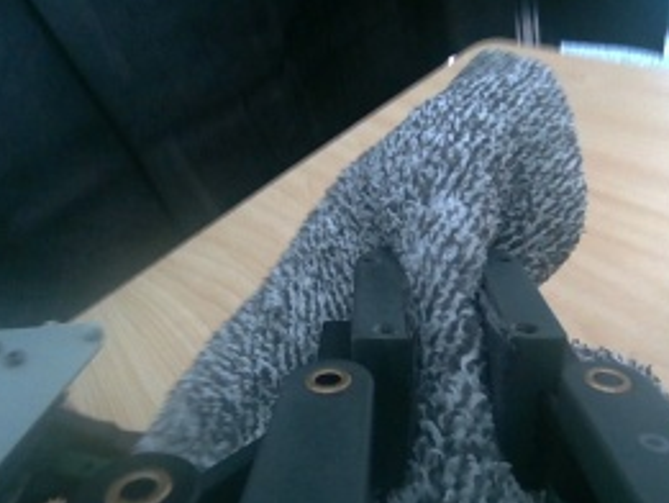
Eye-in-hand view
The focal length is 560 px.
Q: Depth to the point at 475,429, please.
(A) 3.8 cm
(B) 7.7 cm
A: B
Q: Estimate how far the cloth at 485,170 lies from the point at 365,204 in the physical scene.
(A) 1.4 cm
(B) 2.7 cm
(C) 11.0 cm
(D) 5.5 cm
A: B
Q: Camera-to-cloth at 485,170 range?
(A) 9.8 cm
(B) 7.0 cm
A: A
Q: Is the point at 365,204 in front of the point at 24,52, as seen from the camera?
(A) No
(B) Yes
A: B
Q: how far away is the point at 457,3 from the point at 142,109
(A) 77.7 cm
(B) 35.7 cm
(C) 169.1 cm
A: A
